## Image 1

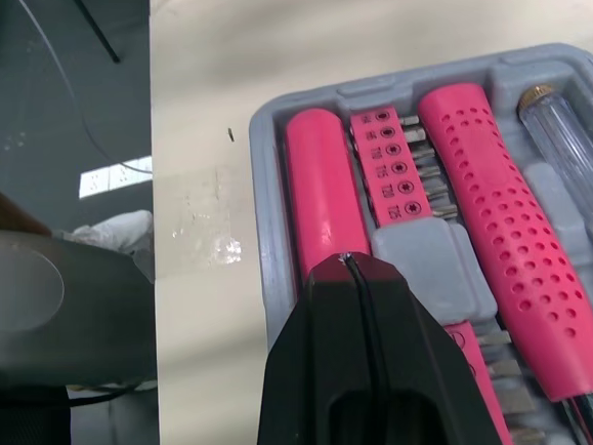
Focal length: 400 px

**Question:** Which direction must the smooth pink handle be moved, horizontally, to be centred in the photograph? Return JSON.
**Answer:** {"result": "left"}

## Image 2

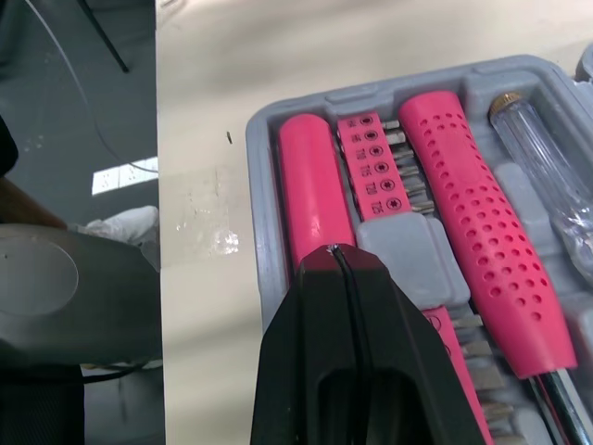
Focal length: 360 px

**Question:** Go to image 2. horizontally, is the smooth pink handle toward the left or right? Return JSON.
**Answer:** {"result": "right"}

